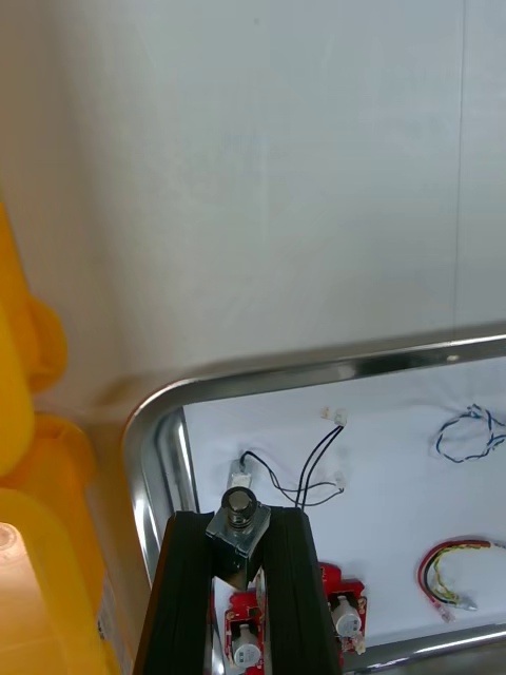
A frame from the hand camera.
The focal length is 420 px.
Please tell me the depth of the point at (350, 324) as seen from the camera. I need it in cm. 21.3
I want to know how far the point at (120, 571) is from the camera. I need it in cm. 23.8
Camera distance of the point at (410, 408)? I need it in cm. 23.1
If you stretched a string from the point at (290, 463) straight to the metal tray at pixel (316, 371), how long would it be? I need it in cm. 7.3
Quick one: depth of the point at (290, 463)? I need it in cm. 23.1
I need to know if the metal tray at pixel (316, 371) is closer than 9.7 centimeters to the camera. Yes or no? no
